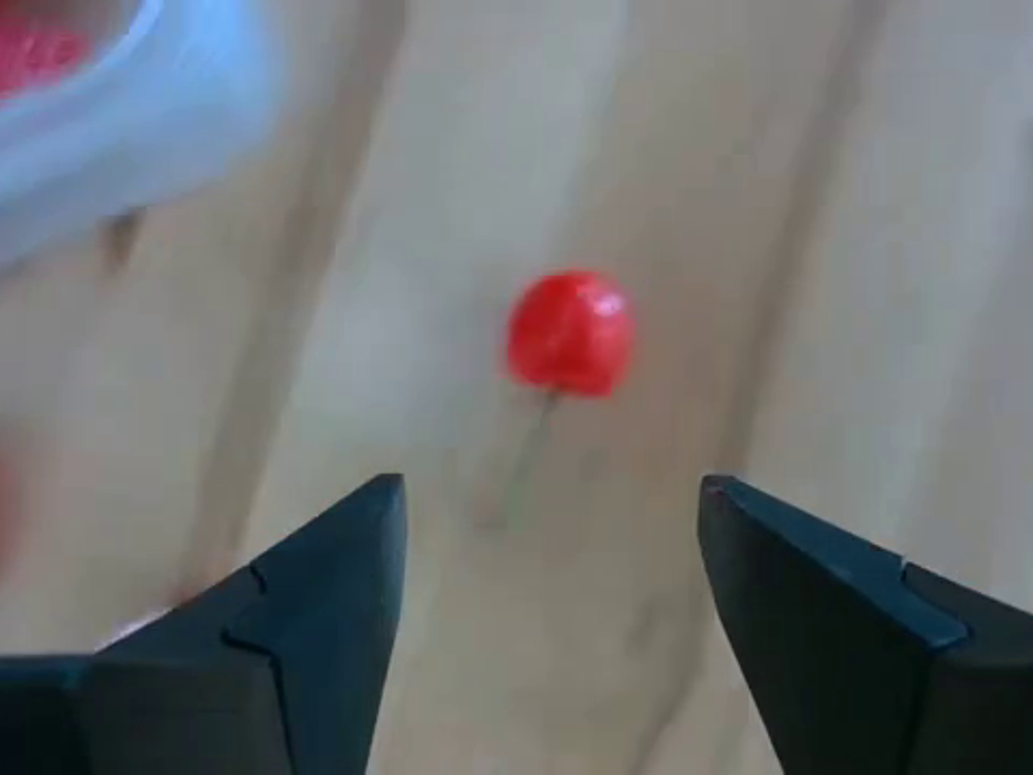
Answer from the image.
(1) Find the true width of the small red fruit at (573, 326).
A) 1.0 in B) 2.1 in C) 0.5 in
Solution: A
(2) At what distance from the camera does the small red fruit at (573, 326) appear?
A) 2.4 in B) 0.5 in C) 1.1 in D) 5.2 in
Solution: D
